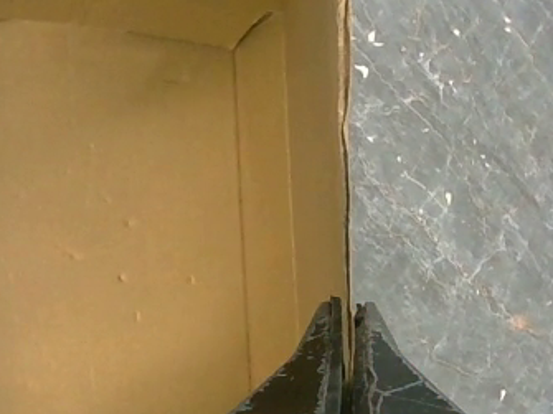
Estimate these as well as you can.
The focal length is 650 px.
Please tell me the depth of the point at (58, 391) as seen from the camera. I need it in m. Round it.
~0.34 m.
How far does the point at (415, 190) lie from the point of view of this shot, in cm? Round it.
~45 cm.
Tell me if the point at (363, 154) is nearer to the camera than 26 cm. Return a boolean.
False
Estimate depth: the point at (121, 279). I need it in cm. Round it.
~35 cm.
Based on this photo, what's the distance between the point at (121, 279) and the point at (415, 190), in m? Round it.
~0.21 m.
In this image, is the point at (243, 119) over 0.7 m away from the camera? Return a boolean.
False
